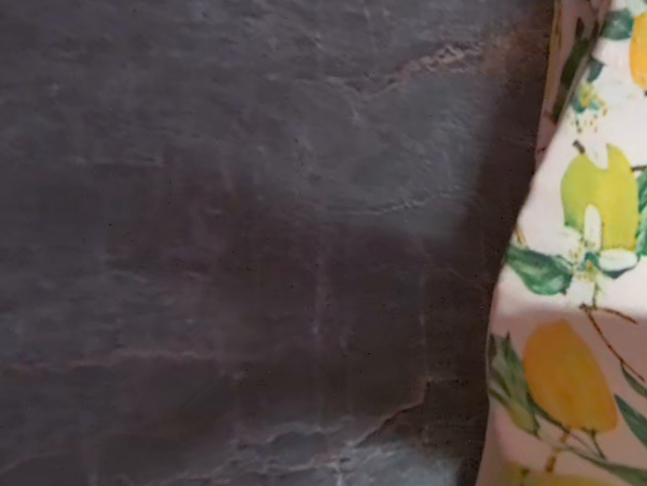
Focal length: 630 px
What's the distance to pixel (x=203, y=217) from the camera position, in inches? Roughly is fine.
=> Roughly 5 in.
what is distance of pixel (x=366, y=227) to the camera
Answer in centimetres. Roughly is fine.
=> Roughly 13 cm.
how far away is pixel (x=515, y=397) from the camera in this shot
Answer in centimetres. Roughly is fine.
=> Roughly 11 cm.
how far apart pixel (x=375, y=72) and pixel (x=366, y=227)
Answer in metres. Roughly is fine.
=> Roughly 0.03 m.
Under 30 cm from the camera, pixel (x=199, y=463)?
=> Yes.
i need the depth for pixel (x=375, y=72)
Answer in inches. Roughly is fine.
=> Roughly 5 in.
